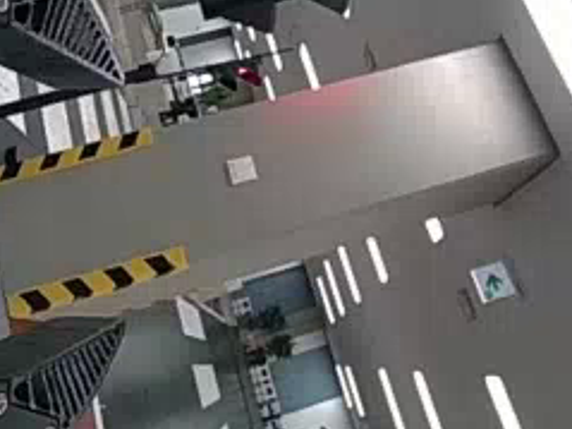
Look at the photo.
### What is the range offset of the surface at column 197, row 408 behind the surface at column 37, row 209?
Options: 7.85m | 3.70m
3.70m

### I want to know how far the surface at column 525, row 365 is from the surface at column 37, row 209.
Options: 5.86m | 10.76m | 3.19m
3.19m

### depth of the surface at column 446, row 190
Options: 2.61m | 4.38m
2.61m

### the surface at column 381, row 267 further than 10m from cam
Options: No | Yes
No

